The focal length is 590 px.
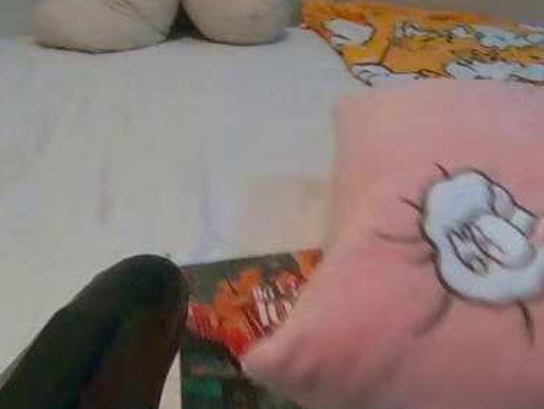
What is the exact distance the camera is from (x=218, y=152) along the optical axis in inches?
26.70

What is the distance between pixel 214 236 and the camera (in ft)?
1.689

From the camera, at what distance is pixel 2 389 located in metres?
0.066

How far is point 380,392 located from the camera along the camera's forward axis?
245 mm

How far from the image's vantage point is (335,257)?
0.293 meters

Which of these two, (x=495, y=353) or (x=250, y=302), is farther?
(x=250, y=302)

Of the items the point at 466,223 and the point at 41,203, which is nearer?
the point at 466,223

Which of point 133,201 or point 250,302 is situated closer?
point 250,302

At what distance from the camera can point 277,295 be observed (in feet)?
1.354

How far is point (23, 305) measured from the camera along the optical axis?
0.427 m

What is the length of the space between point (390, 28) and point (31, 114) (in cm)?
68.6

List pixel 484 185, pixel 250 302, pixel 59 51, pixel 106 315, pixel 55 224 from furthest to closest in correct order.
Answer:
pixel 59 51, pixel 55 224, pixel 250 302, pixel 484 185, pixel 106 315

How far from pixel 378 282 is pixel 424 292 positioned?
0.021m

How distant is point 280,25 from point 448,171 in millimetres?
874

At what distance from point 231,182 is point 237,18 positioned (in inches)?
22.36

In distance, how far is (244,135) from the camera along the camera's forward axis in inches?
28.41

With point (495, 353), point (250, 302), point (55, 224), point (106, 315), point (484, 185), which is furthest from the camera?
point (55, 224)

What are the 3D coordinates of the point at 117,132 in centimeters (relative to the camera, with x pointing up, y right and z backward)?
(8.5, -18.4, -73.1)

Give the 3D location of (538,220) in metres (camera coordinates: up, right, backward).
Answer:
(-0.008, 0.133, -0.283)

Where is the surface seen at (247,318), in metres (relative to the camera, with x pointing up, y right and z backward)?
(-0.077, -0.016, -0.392)

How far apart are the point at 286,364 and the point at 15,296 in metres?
0.260

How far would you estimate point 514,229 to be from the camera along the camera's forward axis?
278 millimetres

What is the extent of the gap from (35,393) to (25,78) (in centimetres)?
92.9
